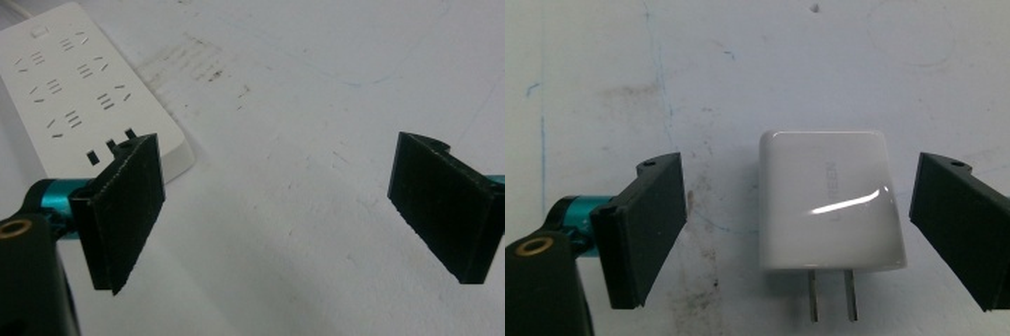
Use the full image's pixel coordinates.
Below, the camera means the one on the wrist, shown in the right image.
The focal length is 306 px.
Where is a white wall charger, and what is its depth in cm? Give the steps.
Position in the image: (829, 203)
Endpoints: (759, 226), (899, 226)
Apparent size = 899 − 759 = 140 px
Real size ≈ 4.5 cm
Depth = focal length × real size ÷ apparent size = 306 × 4.5 ÷ 140 = 9.8 cm
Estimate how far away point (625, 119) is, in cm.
13.9
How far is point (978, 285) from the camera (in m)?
0.075
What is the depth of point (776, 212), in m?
0.098
